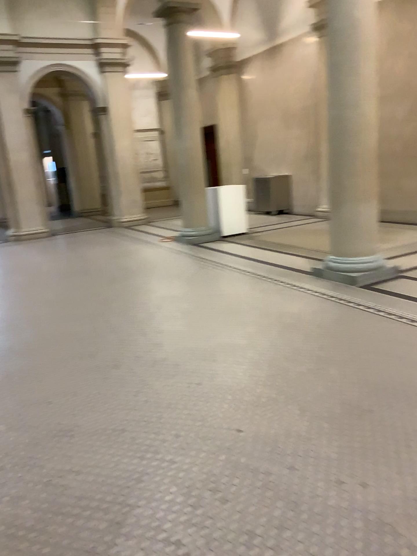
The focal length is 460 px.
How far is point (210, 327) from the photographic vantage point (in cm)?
427

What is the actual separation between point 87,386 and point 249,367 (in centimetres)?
118

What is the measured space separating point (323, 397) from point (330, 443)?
0.48 meters

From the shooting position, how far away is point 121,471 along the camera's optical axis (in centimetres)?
233

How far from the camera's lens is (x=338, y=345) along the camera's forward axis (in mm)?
3635

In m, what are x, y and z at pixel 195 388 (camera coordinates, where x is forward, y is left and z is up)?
(3.12, 0.08, -0.79)

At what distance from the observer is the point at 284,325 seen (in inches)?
163

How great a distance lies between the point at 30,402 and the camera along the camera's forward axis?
10.3 feet

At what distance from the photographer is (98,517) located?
2.04 meters

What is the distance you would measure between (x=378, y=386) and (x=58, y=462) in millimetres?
1972

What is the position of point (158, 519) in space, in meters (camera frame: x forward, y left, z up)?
(1.99, 0.21, -1.07)

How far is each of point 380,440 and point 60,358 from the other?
256cm

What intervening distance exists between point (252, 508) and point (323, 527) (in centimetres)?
31

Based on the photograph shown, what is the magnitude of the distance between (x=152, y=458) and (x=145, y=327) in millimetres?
2053

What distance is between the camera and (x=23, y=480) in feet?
7.63

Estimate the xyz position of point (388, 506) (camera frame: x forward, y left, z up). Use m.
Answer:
(1.98, -0.77, -1.00)

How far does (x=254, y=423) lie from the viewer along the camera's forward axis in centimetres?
267

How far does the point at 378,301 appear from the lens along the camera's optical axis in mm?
4582
